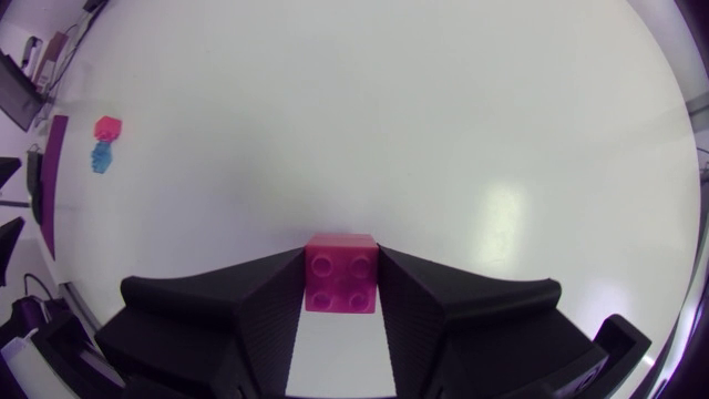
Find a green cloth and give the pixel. No green cloth in this image.
